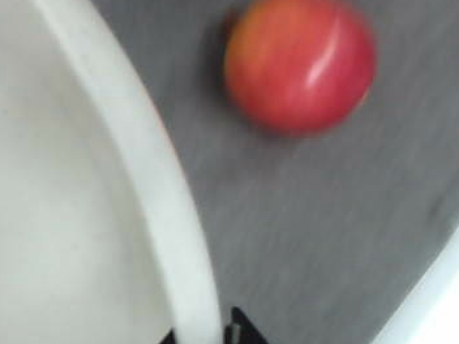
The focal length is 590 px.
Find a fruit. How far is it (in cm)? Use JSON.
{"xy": [301, 47], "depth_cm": 29.6}
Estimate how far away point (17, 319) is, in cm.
17.5
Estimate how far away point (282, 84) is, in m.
0.30
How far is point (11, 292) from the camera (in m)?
0.17
